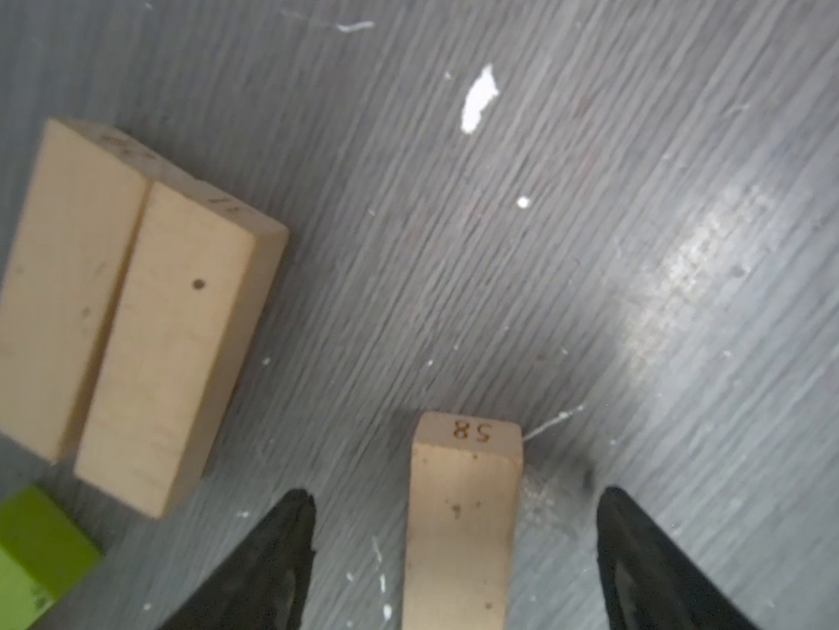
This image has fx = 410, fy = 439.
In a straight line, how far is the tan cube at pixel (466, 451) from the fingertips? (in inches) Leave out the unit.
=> 0.7
